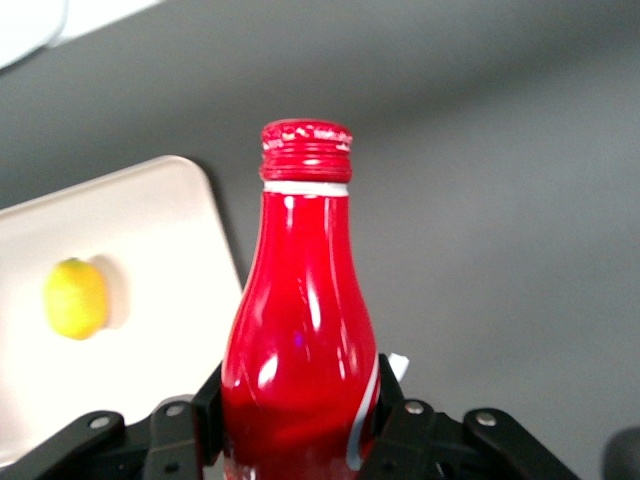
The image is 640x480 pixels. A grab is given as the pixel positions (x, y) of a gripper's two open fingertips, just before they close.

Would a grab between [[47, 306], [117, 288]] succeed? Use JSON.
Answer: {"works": true}

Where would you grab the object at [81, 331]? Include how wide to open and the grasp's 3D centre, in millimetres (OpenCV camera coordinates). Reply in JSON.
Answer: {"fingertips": [[68, 255], [92, 339]], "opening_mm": 90, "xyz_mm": [-251, 58, 393]}

